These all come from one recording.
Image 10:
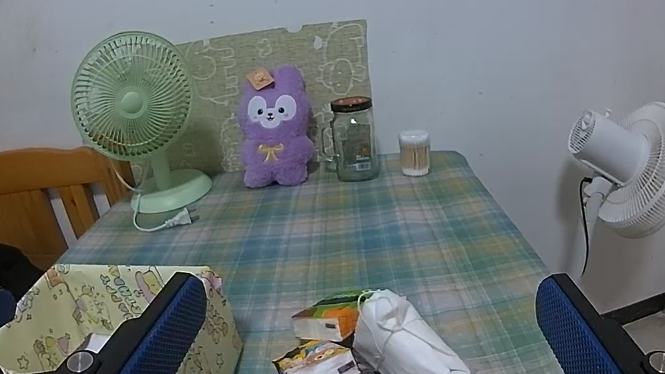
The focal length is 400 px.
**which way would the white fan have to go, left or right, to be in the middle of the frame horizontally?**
Left

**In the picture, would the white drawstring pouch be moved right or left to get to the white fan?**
Right

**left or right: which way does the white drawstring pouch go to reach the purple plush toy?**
Left

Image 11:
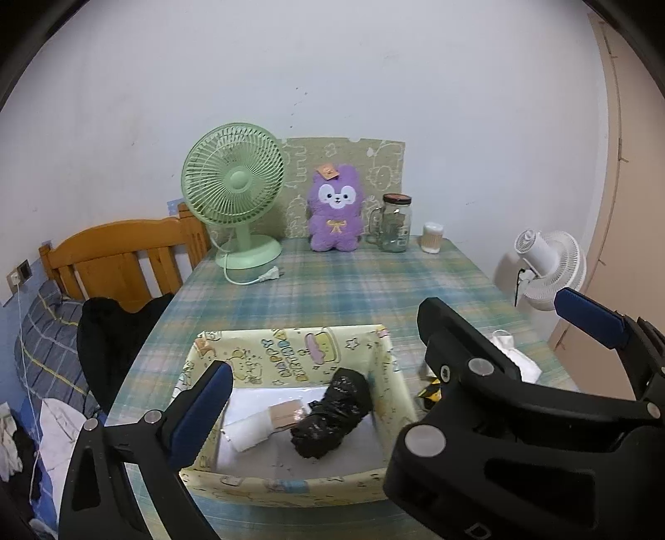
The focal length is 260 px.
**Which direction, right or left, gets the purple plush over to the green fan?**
Left

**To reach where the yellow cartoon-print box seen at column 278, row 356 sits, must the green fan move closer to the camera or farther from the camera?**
Closer

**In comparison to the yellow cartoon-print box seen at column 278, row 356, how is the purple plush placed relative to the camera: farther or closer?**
Farther

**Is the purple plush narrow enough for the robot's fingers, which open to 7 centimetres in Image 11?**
No

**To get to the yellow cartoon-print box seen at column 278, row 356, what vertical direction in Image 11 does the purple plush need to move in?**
Down

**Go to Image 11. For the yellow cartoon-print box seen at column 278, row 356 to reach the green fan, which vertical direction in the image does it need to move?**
Up

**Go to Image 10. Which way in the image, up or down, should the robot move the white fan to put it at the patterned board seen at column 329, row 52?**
Up

